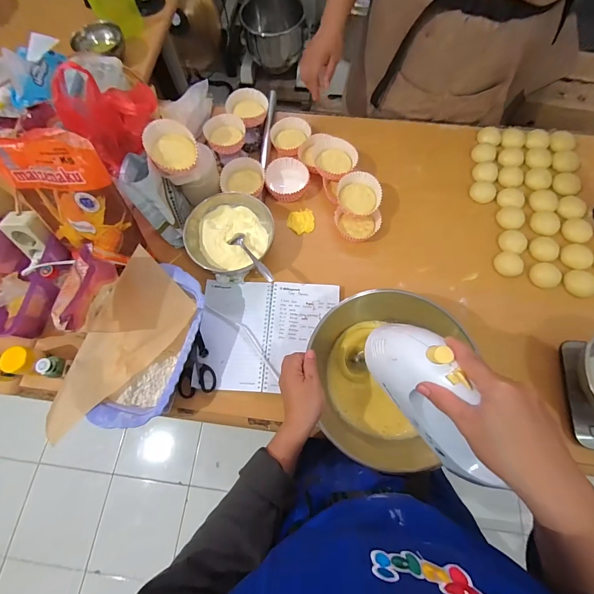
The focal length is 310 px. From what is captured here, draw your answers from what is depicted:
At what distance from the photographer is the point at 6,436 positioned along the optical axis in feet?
4.347

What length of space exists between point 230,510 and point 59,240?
56.5 cm

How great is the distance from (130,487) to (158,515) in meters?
0.183

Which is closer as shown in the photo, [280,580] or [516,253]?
[280,580]

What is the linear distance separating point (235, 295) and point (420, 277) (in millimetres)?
374

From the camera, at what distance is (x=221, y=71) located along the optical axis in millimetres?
1804

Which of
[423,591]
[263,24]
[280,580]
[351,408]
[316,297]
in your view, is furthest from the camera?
[263,24]

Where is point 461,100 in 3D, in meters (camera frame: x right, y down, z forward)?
(0.364, -0.436, 0.679)

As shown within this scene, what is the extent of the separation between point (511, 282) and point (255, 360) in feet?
1.706

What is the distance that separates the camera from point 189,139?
543mm

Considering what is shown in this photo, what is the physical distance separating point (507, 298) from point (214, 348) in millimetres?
571

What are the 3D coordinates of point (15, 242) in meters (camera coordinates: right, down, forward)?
(-0.540, -0.104, 0.587)

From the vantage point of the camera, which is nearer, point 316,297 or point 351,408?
point 351,408

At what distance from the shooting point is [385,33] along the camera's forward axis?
64.9cm

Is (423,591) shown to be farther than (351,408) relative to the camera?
No

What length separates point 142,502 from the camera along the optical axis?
4.131ft

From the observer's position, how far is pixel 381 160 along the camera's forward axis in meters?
0.708

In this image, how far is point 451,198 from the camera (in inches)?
26.80

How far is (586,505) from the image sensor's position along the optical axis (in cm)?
22.5

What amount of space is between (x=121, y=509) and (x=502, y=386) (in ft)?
4.847

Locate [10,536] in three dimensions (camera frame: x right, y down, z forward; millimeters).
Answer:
(-1051, 877, 1120)

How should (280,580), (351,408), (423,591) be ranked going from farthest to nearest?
(351,408) > (280,580) > (423,591)

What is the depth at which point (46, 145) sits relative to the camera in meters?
0.425
